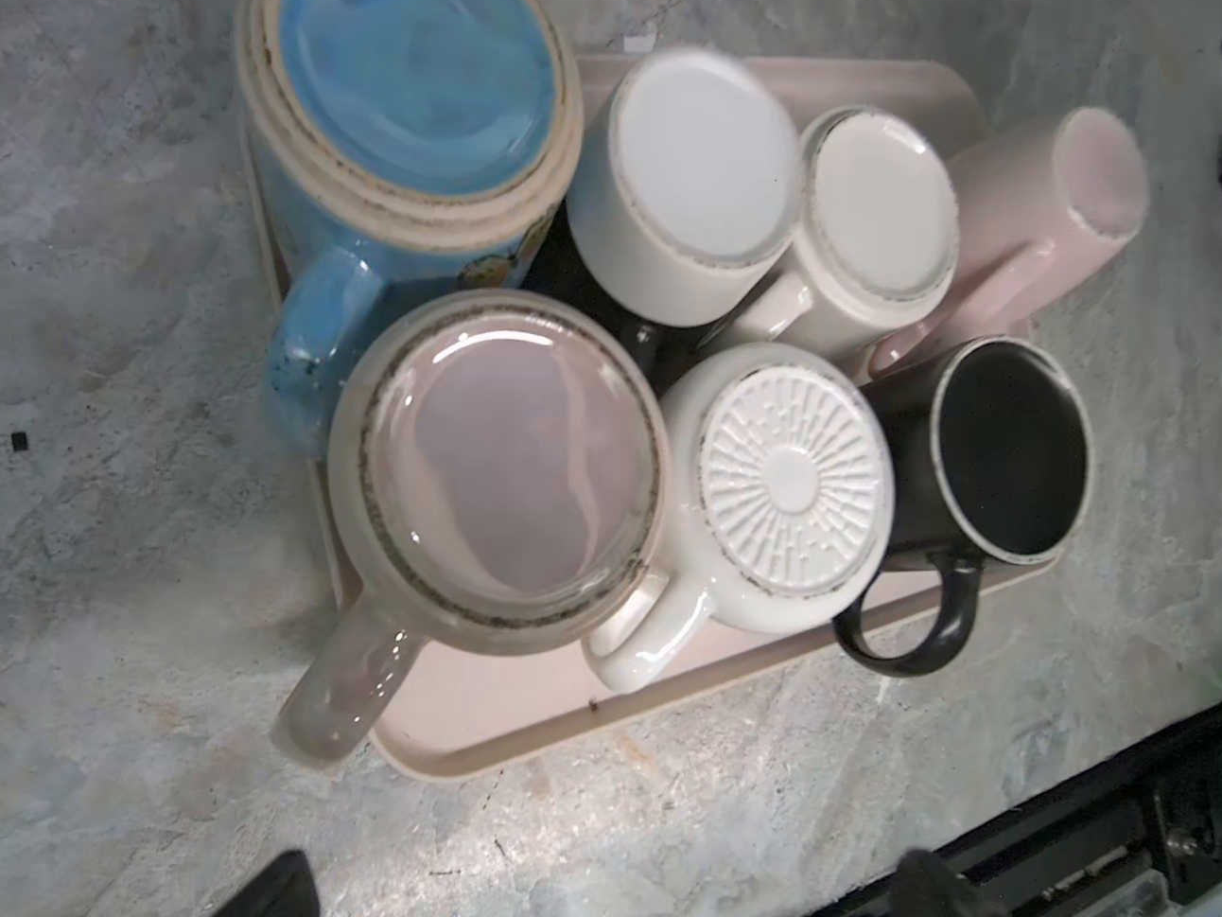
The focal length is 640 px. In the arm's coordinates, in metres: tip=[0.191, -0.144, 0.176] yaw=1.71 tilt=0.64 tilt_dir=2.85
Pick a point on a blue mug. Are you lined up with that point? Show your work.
Blue mug: at (401, 57)
Going straight down, the gripper lands at: (465, 704)
Gap right in the image ≈ -0.032 m
Gap up in the image ≈ 0.160 m
Image right, in the arm's axes = (cos(yaw), sin(yaw)) = (cos(1.71), sin(1.71)) = (-0.139, 0.990)
Image up, in the arm's axes = (-sin(yaw), cos(yaw)) = (-0.990, -0.139)
Move = gap right × image right + gap up × image up = -0.032 × (-0.139, 0.990) + 0.160 × (-0.990, -0.139) = (-0.154, -0.054) m
Target = tip + move = (0.191, -0.144) + (-0.154, -0.054) = (0.037, -0.198) m
Length of the move = √((-0.154)² + (-0.054)²) = 0.163 m
Lined up (within 0.02 m)? 0.163 ≥ 0.02, so no
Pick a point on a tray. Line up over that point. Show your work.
Tray: at (477, 711)
Going straight down, the gripper lands at: (465, 704)
Gap right in the image ≈ 0.005 m
Gap up in the image ≈ -0.003 m
Image right, in the arm's axes = (cos(yaw), sin(yaw)) = (cos(1.71), sin(1.71)) = (-0.139, 0.990)
Image up, in the arm's axes = (-sin(yaw), cos(yaw)) = (-0.990, -0.139)
Move = gap right × image right + gap up × image up = 0.005 × (-0.139, 0.990) + (-0.003) × (-0.990, -0.139) = (0.002, 0.005) m
Target = tip + move = (0.191, -0.144) + (0.002, 0.005) = (0.193, -0.139) m
Length of the move = √(0.002² + 0.005²) = 0.005 m
Lined up before moving (within 0.02 m)? 0.005 < 0.02, so yes
